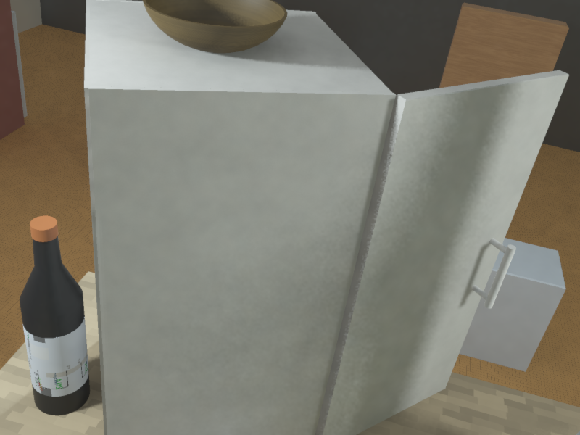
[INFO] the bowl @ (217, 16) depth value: 665 millimetres
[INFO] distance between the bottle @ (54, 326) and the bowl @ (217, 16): 427 millimetres
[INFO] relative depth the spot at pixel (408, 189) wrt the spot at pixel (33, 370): -174 millimetres
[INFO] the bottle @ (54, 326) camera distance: 766 millimetres
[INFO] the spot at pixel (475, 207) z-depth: 738 millimetres
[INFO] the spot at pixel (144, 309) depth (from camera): 639 millimetres
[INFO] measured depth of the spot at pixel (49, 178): 2724 millimetres
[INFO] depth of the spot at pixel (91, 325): 1007 millimetres
